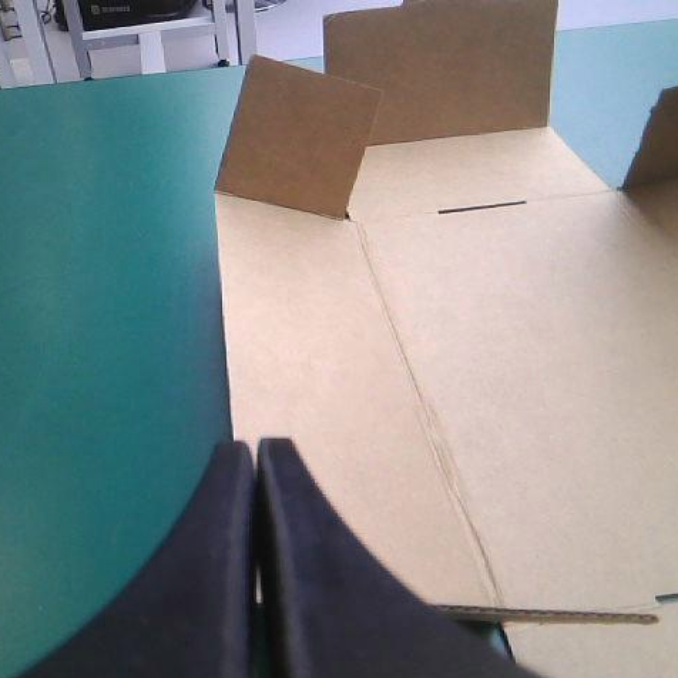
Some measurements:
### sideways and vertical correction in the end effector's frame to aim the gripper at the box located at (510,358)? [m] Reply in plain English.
In the tool frame, pointing the fingers straight at the box located at (510,358) calls for a shift of 0.138 metres right and 0.085 metres down.

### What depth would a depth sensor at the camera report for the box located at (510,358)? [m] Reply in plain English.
The estimated depth of the box located at (510,358) from the camera is 0.372 metres.

